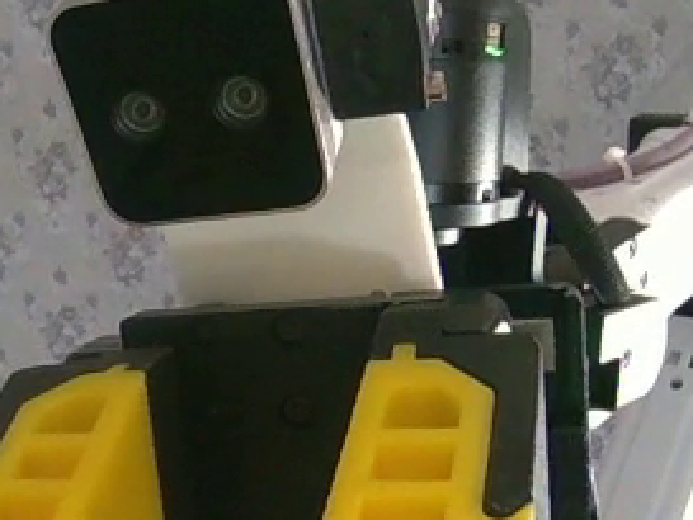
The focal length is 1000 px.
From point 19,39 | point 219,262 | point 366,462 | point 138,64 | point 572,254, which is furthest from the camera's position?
point 19,39

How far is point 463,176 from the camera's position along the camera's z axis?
0.794 feet

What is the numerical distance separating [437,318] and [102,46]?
2.75 inches

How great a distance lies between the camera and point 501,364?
0.151 meters

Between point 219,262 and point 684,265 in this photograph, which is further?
point 684,265

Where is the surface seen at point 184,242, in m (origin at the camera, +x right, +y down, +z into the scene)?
(-0.031, -0.003, 0.190)

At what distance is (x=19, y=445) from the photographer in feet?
0.476

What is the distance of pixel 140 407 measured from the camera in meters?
0.158

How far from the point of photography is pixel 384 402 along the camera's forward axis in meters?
0.144

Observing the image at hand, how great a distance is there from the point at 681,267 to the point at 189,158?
10.98 inches

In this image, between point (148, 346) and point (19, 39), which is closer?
point (148, 346)

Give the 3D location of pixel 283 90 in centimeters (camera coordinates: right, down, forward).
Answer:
(-1.0, -2.7, 16.2)

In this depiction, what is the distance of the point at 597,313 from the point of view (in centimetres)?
28.8

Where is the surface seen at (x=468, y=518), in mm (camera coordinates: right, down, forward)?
(14, 31, 121)

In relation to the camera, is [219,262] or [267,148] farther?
[219,262]

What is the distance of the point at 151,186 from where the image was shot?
173 millimetres

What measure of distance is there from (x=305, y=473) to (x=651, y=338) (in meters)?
0.175

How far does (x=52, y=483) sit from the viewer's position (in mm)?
136

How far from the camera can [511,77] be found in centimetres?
26.3

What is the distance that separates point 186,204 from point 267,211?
14 millimetres

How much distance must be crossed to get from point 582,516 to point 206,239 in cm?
8.4

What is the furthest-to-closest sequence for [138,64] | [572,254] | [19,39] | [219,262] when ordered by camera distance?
1. [19,39]
2. [572,254]
3. [219,262]
4. [138,64]

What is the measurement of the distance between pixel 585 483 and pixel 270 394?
5.6cm
